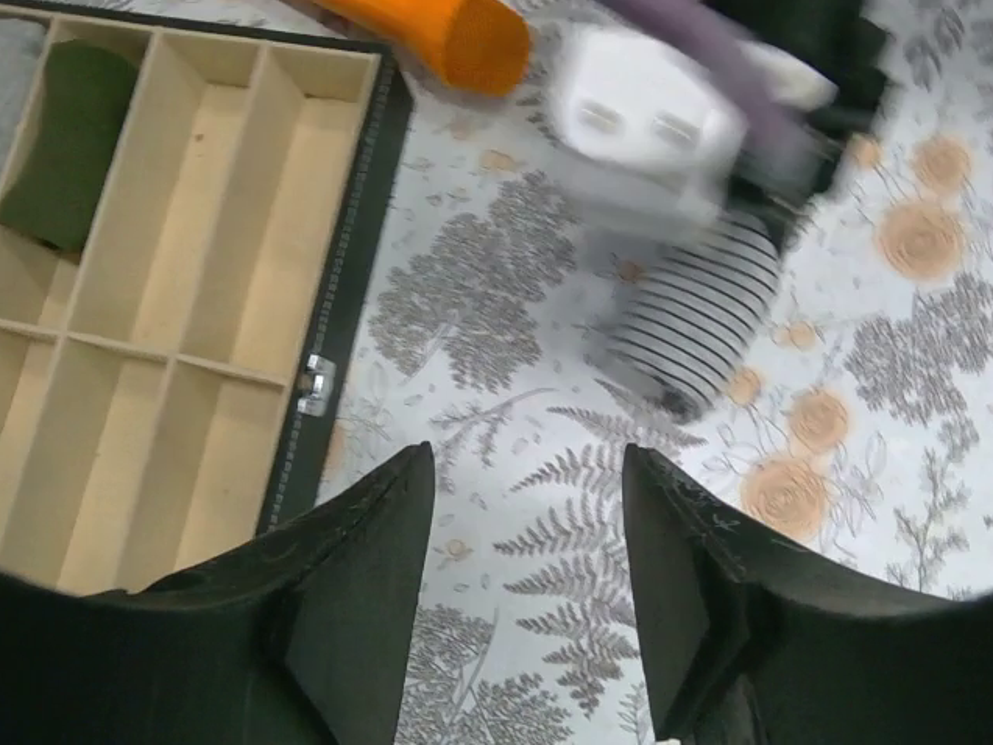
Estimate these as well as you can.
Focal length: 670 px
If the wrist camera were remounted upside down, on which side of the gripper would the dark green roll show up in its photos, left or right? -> right
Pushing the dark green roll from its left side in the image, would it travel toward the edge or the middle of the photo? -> the middle
